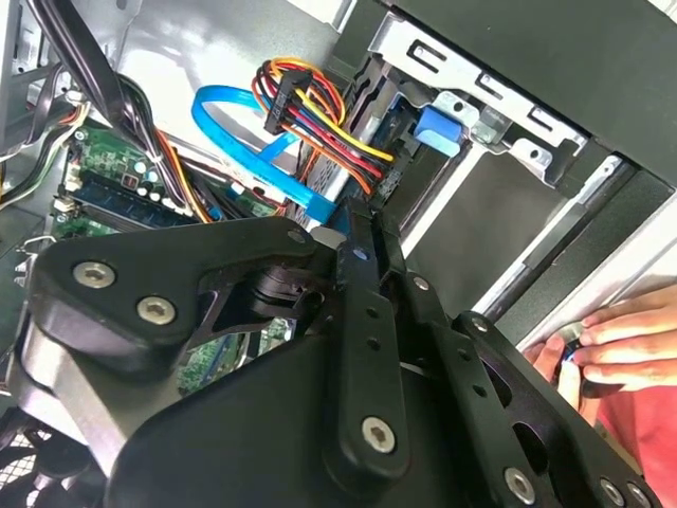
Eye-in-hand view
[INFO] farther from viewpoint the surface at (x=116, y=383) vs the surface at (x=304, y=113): surface at (x=304, y=113)
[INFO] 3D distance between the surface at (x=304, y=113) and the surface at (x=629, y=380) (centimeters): 39
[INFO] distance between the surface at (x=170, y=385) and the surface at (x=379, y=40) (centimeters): 11
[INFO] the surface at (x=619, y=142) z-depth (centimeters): 14
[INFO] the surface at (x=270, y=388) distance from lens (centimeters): 7
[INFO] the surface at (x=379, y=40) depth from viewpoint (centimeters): 12
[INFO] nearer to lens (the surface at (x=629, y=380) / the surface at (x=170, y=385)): surface at (x=170, y=385)
